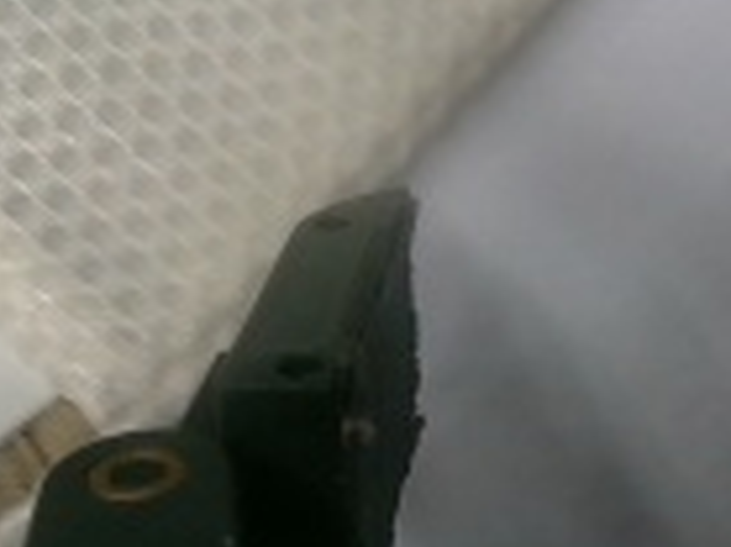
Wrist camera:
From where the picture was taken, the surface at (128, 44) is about 14.4 centimeters away.
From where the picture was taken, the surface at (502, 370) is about 13.0 centimeters away.
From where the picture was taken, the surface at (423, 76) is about 14.2 centimeters away.
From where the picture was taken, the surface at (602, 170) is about 13.9 centimeters away.
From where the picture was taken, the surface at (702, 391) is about 12.8 centimeters away.
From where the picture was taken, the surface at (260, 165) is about 13.8 centimeters away.
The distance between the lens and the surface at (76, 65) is 14.3 centimeters.
